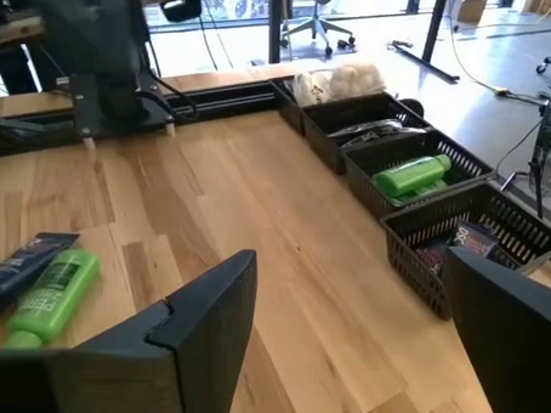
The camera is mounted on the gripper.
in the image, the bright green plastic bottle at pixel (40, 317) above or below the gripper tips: below
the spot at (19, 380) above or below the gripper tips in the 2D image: below
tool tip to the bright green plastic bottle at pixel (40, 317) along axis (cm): 15.5
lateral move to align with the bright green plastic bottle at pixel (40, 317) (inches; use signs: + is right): -9.0
